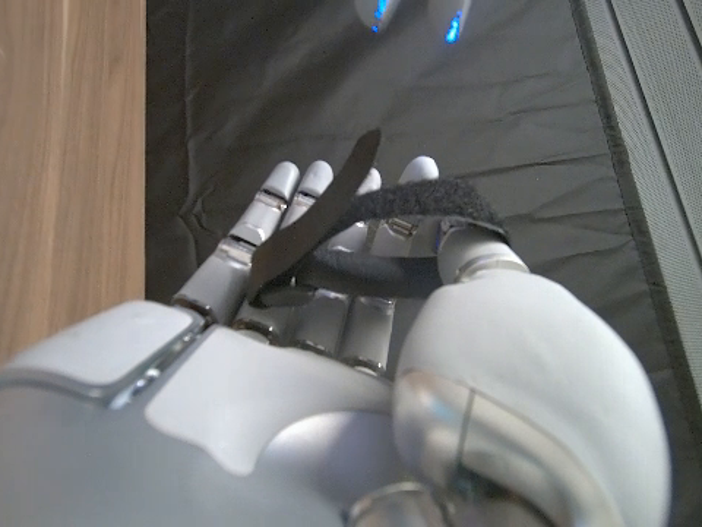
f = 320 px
Estimate the camera's range to the spot at pixel 688,109.
Answer: About 1120 millimetres
What's the distance to the spot at pixel 382,66 from the camera position?
Answer: About 616 millimetres
Relative to the camera, is the spot at pixel 680,148 nearer than the spot at pixel 582,92?
Answer: No
Work out how much farther the spot at pixel 638,21 lies from the camera than the spot at pixel 331,37 does.
Answer: About 629 millimetres
Checking: how far is the spot at pixel 582,92 from the spot at pixel 638,21?
Answer: About 1020 millimetres
Please verify whether the lens is less than 2000 millimetres from the spot at pixel 701,296.
Answer: Yes
How far do you reckon the spot at pixel 701,296 is from the spot at pixel 382,66?
Answer: About 1290 millimetres
